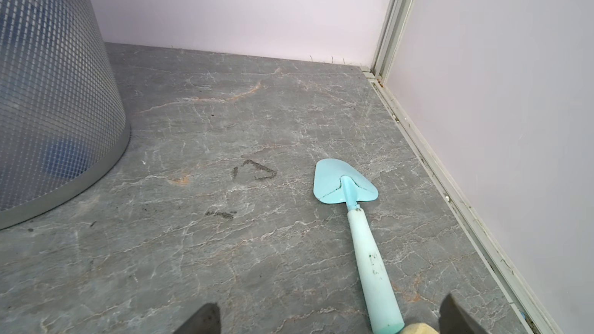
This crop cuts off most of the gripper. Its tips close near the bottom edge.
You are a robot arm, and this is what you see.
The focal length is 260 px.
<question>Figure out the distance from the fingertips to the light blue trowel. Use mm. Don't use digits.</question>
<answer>One hundred eighty-seven millimetres</answer>
